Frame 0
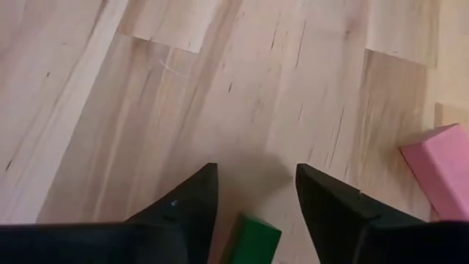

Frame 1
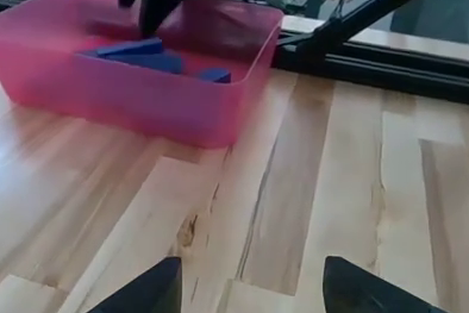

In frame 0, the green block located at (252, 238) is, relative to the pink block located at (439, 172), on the left.
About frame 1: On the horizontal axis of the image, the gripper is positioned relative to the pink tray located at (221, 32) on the right.
